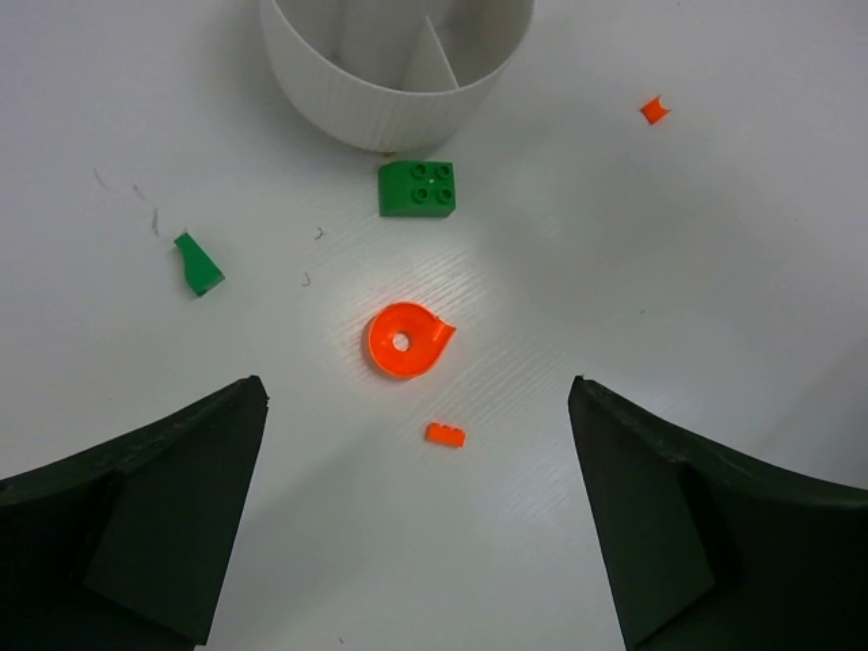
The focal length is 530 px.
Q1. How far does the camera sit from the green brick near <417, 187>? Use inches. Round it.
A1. 13 inches.

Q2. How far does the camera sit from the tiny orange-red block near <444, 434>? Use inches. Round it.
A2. 13 inches.

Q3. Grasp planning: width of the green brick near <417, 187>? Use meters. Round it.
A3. 0.04 meters.

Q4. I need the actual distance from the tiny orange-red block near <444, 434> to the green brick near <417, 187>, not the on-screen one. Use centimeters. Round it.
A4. 16 centimeters.

